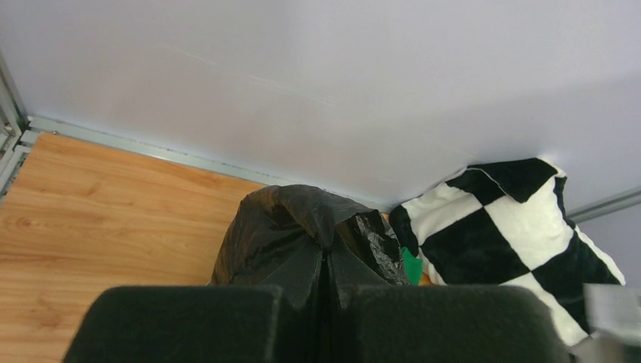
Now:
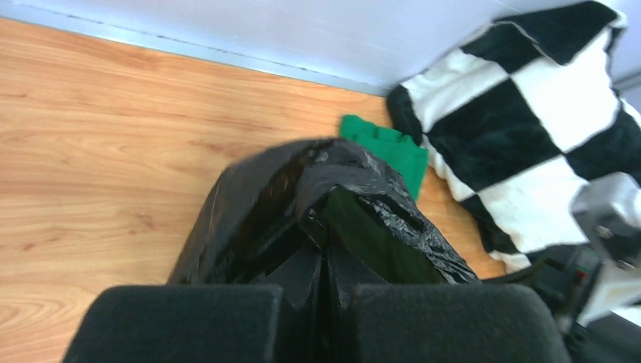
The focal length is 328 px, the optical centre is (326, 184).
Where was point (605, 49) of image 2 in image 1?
[554, 191]
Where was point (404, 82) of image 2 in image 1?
[404, 203]
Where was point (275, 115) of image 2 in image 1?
hidden
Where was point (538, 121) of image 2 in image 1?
[508, 244]
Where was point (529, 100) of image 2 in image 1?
[499, 227]
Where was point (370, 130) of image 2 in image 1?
hidden
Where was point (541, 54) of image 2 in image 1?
[504, 193]
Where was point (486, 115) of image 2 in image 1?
[467, 235]
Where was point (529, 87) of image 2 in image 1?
[498, 217]
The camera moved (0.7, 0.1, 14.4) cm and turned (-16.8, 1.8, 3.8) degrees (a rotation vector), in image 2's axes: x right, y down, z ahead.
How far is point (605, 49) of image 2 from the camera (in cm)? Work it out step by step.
In image 1: (554, 191)
Lens distortion: small
With the camera's turn undone = (554, 191) rotated by (16.8, -1.8, -3.8) degrees = (545, 78)
Disparity in x = 545 - 605 = -60 px
Pixels from centre = 545 - 326 = 219 px
Depth = (focal length * move right - pixels from centre * move ahead) / disparity = (328 * 0.7 - 219 * 14.4) / (-60) = (229.6 - 3153.6) / (-60) = -2924 / (-60) = 48.7 cm
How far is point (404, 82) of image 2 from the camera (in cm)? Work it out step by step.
In image 1: (404, 203)
Lens distortion: small
With the camera's turn undone = (404, 203) rotated by (16.8, -1.8, -3.8) degrees = (393, 101)
Disparity in y = 101 - 82 = 19 px
Pixels from centre = 101 - 184 = -83 px
Depth = (focal length * move down - pixels from centre * move ahead) / disparity = (328 * 0.1 - (-83) * 14.4) / 19 = (32.8 - (-1195.2)) / 19 = 1228 / 19 = 64.6 cm
